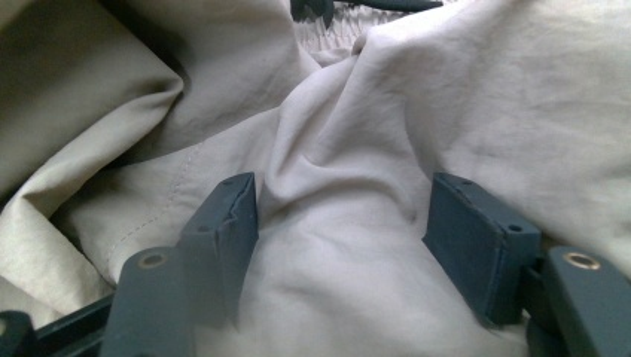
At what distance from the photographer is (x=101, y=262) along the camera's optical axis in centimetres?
9.5

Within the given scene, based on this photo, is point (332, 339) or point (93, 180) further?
point (93, 180)

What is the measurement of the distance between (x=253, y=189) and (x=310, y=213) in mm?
18

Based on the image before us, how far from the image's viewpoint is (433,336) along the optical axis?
0.249ft

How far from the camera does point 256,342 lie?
3.18 inches

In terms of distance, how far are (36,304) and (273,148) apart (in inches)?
3.23

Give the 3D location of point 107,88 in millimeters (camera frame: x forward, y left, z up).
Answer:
(116, 75, 32)

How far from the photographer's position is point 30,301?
9.2 cm

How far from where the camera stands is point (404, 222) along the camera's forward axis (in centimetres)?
9.7

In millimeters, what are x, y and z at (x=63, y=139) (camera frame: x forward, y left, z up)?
(110, 87, 13)

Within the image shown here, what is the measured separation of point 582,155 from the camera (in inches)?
3.34

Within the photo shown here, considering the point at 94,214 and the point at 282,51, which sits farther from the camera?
the point at 282,51

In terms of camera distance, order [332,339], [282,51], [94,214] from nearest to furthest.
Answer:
[332,339], [94,214], [282,51]

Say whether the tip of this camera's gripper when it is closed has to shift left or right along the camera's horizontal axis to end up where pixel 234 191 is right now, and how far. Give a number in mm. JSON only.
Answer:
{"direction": "left", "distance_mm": 31}

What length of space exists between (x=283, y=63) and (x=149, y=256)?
0.094m

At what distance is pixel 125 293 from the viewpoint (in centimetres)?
5.6

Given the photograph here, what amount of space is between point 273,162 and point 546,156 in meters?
0.079

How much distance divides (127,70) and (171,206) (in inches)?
2.25

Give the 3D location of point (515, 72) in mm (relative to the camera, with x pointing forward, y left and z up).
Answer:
(94, -59, 31)

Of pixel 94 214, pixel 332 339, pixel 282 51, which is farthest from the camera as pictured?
pixel 282 51

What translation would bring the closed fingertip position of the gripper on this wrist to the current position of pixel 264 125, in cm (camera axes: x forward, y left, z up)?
(0.6, 2.7, 2.6)

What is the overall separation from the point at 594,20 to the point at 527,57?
0.017 m

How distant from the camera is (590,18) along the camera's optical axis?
87mm

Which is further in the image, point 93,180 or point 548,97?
point 93,180

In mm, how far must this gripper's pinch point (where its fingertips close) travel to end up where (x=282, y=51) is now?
67

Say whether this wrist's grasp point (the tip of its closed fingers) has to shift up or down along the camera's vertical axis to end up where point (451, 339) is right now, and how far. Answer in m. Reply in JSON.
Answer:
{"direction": "down", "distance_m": 0.031}

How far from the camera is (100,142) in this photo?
0.107m
